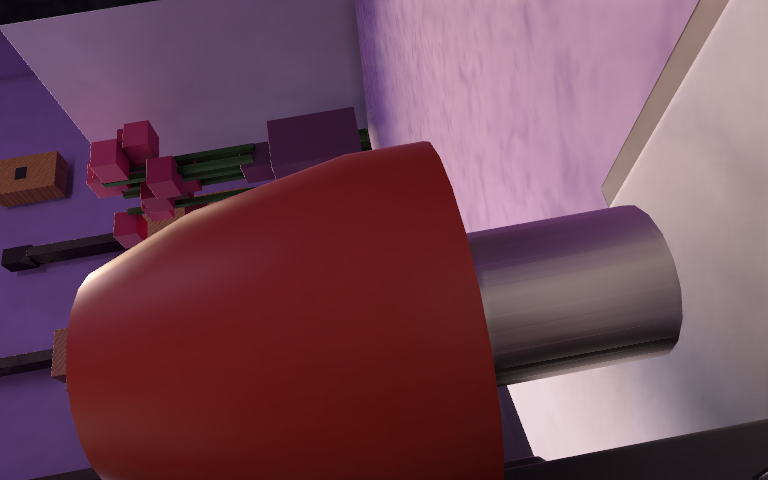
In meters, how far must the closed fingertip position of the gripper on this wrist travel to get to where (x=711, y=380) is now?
0.09

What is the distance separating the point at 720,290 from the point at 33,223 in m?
4.98

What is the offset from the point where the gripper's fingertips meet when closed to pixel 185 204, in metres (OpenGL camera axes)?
(-0.503, 0.106, -1.407)

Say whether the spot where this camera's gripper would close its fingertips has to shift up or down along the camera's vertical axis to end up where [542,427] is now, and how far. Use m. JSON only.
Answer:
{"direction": "down", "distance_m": 0.045}

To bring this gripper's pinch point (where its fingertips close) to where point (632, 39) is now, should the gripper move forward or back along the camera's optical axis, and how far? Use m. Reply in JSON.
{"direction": "forward", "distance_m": 0.021}

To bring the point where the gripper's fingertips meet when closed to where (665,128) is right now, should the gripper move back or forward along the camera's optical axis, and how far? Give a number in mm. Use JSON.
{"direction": "back", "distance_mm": 63}

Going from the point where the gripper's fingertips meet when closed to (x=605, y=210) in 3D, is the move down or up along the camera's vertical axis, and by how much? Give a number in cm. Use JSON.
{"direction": "up", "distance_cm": 1.8}

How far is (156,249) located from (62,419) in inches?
168.46

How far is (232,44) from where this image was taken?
1.41 metres

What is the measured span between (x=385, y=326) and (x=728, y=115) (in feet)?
0.18

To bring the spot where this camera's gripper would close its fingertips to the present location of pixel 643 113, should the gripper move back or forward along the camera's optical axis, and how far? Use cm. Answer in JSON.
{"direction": "back", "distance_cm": 2.2}

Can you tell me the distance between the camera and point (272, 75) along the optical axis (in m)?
1.52

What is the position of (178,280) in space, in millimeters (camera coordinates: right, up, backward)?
(-17, -3, -49)

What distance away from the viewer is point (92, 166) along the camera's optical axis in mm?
1356

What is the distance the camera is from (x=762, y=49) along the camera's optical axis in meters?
0.07

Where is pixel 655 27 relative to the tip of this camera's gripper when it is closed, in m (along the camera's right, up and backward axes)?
(0.081, 0.071, -0.008)

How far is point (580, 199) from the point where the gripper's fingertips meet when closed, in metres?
0.12

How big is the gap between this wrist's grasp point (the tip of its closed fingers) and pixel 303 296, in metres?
0.11

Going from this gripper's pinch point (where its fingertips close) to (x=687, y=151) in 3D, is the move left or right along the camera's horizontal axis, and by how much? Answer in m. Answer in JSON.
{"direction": "right", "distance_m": 0.052}

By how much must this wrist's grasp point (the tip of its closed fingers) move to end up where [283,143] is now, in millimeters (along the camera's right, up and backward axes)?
(-235, 249, -1315)
